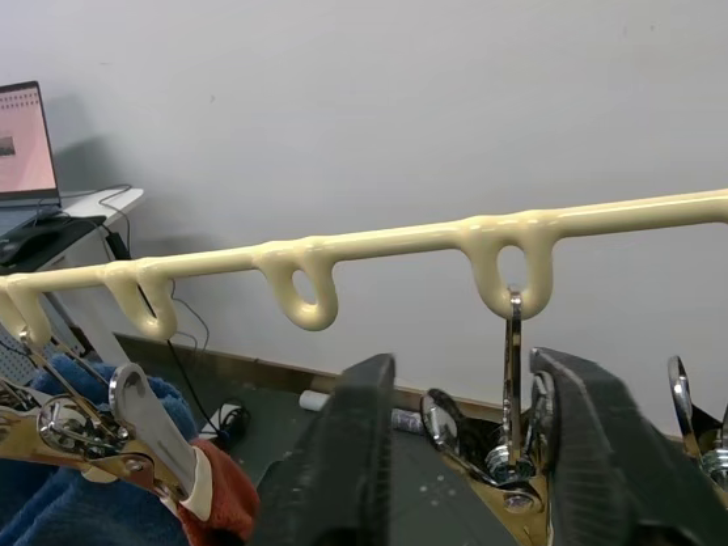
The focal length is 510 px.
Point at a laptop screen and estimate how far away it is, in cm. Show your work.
Pixel: (20, 138)
Endpoints: (29, 81), (29, 199)
Apparent size = 199 - 81 = 118 px
True size: about 22.3 cm
Distance from the camera = focal length * true size / apparent size = 510 * 22.3 / 118 = 96.4 cm
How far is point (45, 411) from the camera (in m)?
0.134
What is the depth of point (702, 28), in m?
0.616
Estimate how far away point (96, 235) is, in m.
0.948
